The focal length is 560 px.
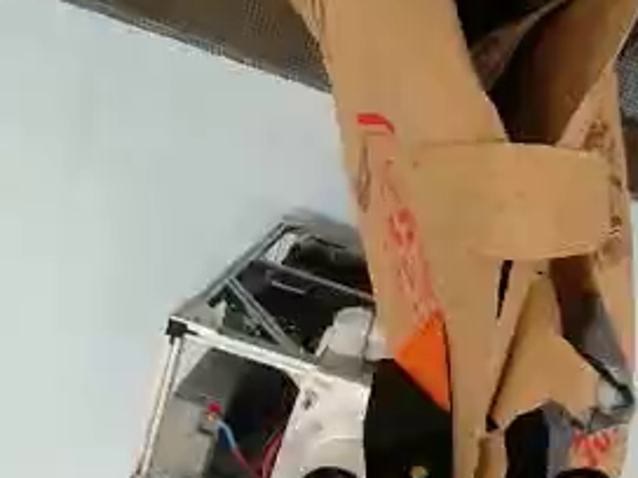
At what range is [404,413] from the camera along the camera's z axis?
14.4cm

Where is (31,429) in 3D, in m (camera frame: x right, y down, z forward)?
(-0.694, 0.482, 1.596)

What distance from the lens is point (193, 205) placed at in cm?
132.1

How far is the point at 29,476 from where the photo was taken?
1644 mm

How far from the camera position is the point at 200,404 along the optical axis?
0.859 meters

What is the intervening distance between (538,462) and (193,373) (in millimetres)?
780

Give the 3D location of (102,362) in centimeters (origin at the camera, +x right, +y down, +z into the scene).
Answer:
(-49.6, 29.7, 148.9)

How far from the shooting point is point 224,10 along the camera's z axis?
53.5 centimetres

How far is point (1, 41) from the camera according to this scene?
51.74 inches

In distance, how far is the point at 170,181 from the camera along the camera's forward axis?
4.324 feet

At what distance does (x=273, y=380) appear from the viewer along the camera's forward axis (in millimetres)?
866

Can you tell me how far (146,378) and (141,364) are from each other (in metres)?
0.037

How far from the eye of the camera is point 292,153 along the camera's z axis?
4.052 feet

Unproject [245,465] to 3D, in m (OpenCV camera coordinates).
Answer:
(-0.100, 0.330, 0.854)

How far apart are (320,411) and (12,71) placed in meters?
1.034
